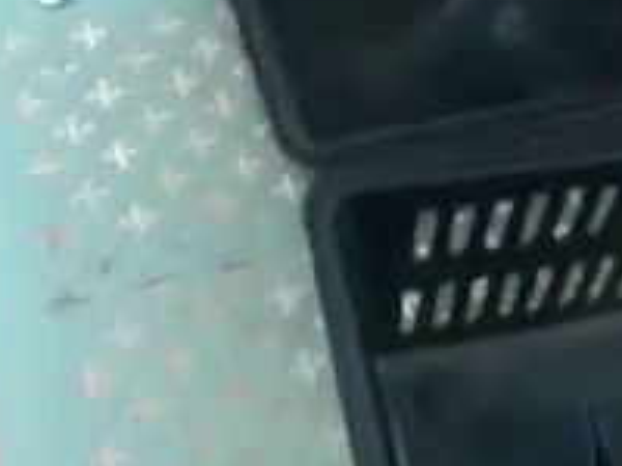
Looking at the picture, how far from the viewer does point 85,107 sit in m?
0.230

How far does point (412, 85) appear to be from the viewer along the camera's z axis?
0.786 ft

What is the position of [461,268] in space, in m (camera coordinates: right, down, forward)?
(0.029, 0.007, 0.189)

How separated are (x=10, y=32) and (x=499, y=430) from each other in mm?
137

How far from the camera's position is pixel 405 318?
0.197 m

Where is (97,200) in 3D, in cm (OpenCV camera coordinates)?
(-4.2, -0.6, 21.9)

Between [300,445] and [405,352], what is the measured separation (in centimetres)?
2.8

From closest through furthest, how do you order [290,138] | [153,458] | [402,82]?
[290,138]
[153,458]
[402,82]

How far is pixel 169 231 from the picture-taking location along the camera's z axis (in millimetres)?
217

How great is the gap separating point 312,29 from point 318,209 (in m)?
0.092

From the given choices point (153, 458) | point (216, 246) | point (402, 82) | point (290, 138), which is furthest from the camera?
point (402, 82)

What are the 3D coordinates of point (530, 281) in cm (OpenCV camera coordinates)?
(4.4, 1.0, 19.7)

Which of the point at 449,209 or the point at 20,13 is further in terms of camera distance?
the point at 20,13

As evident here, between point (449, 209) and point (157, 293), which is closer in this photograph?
point (449, 209)

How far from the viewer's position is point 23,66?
23.3cm

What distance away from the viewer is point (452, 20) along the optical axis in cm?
25.0

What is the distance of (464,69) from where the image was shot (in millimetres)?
243

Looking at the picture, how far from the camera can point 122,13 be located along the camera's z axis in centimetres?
24.3

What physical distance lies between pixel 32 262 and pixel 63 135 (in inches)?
1.20

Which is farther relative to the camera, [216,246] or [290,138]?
[216,246]

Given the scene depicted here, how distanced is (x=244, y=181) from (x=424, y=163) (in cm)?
6.3

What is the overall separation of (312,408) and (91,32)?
0.330ft

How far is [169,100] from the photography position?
23.2cm
